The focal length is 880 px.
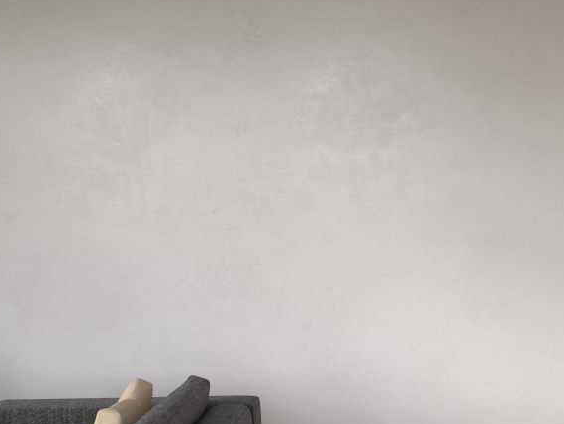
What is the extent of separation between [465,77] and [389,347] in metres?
1.54

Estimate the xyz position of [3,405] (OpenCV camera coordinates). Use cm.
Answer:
(-126, 88, 400)

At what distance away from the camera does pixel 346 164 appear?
4.87 m

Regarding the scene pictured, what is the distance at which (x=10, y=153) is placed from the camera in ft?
16.8

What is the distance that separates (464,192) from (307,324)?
1135 mm

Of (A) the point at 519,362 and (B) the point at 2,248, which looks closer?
(A) the point at 519,362

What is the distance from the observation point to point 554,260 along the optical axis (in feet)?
15.5

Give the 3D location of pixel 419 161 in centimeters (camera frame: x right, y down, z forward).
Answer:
(76, -28, 482)

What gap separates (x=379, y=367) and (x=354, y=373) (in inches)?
5.6

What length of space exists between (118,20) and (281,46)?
95cm

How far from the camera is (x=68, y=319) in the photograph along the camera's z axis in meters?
5.06

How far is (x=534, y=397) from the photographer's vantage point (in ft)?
15.6

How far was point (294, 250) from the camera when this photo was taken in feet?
16.1

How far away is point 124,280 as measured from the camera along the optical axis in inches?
198

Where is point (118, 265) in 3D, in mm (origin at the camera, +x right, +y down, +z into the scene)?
(-934, 308, 5030)

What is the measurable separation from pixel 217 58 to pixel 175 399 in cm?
225

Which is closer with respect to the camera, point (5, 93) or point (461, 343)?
point (461, 343)

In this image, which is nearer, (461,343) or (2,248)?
(461,343)

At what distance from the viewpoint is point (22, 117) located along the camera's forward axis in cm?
510

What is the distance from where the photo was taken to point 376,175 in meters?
4.85

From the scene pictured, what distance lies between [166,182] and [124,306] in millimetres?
747
